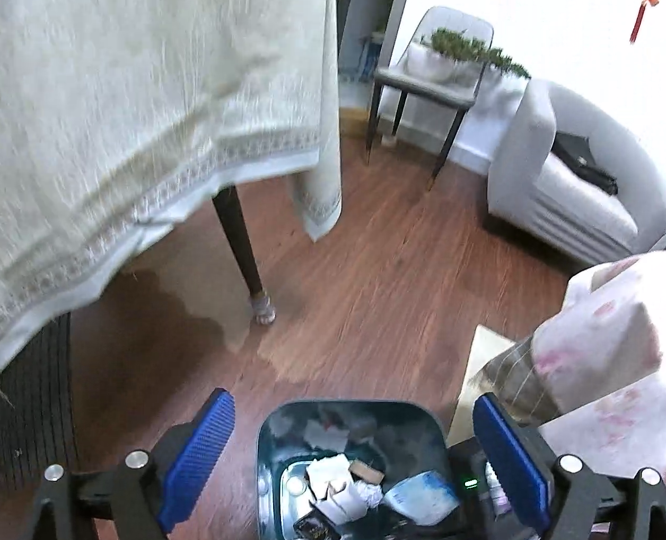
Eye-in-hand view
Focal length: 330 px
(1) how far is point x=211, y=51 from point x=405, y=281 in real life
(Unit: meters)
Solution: 0.780 meters
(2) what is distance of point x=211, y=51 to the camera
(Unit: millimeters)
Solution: 226 millimeters
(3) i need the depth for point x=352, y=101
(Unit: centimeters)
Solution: 205.1 centimeters
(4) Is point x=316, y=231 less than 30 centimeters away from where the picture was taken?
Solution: No
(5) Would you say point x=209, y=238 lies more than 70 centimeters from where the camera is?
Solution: Yes
